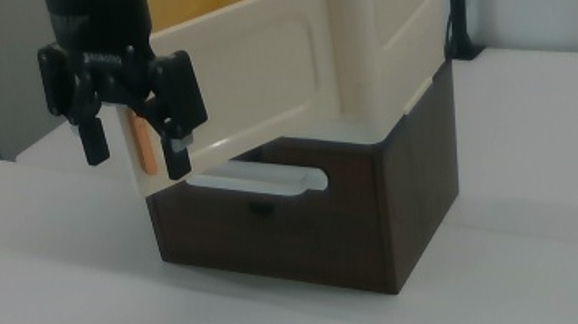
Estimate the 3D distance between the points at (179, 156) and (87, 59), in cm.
10.6
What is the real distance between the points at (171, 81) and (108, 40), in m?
0.055
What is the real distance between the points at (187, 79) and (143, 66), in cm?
3.5
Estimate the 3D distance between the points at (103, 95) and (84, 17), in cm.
8.0
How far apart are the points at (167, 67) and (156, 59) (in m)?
0.018
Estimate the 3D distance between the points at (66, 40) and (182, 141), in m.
0.118
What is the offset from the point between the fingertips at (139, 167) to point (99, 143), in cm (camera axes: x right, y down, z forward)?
-3.8, -2.3, 1.6
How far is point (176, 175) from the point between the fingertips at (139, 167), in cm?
5.0
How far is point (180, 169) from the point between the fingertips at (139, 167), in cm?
5.4
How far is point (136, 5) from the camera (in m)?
0.756
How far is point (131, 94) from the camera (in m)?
0.777
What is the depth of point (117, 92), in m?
0.783
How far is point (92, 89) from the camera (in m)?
0.803
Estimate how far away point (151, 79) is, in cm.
78.9
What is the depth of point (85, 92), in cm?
80.5
